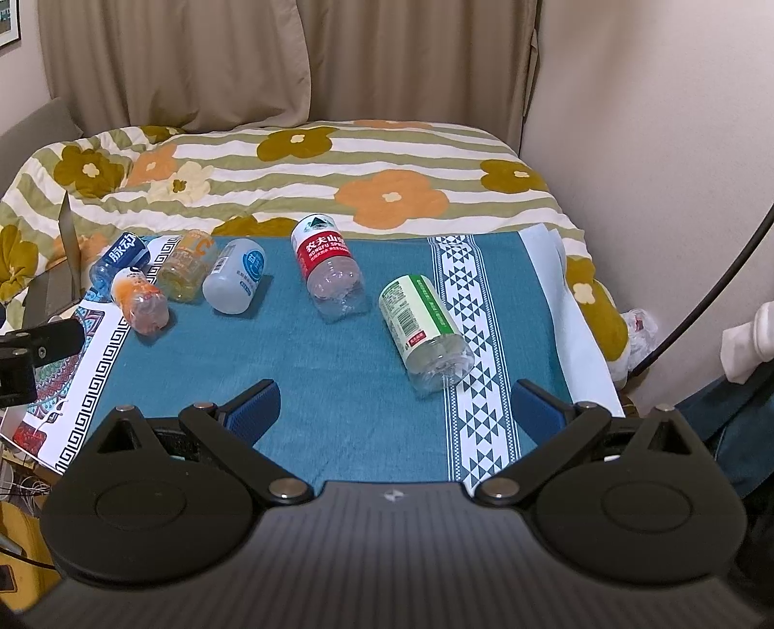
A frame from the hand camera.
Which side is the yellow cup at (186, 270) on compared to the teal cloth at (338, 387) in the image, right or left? left
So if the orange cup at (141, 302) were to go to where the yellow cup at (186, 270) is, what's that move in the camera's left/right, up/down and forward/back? right: 3.8cm, up: 3.7cm, forward: 4.5cm
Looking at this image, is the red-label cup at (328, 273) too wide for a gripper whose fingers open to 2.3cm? yes
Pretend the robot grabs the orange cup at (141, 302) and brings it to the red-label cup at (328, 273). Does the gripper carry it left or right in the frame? right
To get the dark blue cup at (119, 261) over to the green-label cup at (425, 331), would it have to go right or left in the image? right
